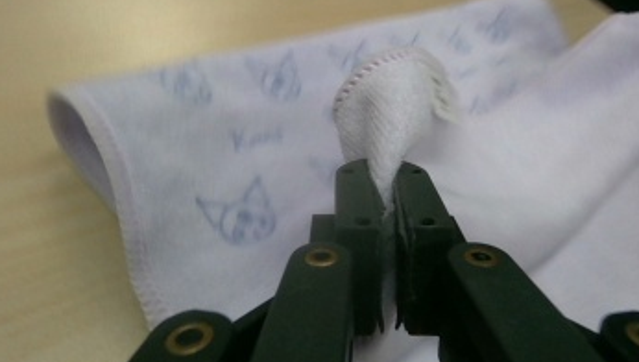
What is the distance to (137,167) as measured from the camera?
11.7 centimetres

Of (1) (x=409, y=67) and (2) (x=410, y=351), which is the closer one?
(2) (x=410, y=351)

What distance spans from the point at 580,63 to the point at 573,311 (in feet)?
0.493

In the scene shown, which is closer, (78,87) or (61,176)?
(78,87)

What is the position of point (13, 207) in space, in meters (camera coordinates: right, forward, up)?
(-0.103, 0.140, -0.009)

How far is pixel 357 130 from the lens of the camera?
0.417ft

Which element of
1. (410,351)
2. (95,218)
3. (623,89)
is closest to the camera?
(410,351)

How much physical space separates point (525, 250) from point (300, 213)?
0.321 ft

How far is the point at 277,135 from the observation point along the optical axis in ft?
0.546

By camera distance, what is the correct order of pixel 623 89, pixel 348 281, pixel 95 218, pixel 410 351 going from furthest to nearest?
1. pixel 623 89
2. pixel 95 218
3. pixel 410 351
4. pixel 348 281

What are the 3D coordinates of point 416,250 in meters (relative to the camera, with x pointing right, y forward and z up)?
(0.018, 0.076, -0.013)

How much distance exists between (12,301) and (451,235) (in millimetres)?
129

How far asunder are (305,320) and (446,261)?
1.09 inches

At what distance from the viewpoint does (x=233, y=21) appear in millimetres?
239

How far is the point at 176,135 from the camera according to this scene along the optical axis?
0.137 m

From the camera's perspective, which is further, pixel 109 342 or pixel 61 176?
pixel 61 176

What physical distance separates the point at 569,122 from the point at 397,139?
0.149 metres

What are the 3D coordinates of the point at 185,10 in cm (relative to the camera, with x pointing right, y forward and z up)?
(-7.7, 23.2, 9.9)

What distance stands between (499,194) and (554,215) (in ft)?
0.103

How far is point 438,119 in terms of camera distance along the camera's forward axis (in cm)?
16.8

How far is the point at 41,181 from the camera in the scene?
0.486 feet

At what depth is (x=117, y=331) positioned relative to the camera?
0.127m

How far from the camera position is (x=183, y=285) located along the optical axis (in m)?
0.115
